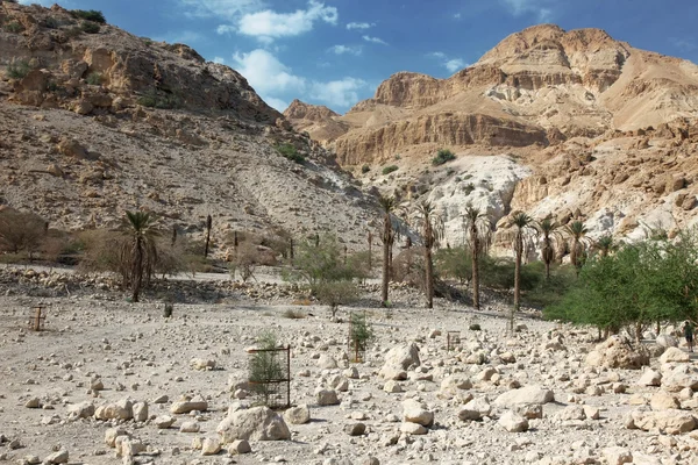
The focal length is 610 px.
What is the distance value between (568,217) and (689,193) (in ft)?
42.1

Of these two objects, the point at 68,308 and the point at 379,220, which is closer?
the point at 68,308

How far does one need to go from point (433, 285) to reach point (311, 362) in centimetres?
2266

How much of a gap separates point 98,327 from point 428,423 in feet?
47.2

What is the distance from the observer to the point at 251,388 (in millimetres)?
10008

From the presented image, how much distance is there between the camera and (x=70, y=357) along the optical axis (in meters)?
13.7

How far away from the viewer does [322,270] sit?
32.8 meters

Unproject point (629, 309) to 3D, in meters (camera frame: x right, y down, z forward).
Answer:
(7.96, 2.19, 17.41)

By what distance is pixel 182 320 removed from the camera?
22.2 meters

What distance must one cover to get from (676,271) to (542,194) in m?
63.2

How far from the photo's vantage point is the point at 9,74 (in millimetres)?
65188

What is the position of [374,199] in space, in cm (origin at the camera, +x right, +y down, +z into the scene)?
(282, -373, 6912)

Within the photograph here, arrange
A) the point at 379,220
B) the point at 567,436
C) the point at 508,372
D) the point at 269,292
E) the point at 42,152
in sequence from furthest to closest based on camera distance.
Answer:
the point at 379,220 > the point at 42,152 > the point at 269,292 > the point at 508,372 > the point at 567,436

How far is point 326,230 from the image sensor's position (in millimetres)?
53969

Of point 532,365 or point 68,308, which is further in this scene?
point 68,308

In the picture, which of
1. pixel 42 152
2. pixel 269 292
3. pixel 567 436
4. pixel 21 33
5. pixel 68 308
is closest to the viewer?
pixel 567 436

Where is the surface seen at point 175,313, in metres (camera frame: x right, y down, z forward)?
(-6.89, 3.20, 24.31)

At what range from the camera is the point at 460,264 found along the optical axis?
4278 centimetres

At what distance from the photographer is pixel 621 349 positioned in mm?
13445

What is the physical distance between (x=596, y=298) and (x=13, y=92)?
62605mm

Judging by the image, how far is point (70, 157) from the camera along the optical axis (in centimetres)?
5278

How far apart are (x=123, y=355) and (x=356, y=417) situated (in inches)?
320

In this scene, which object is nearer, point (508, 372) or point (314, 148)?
point (508, 372)
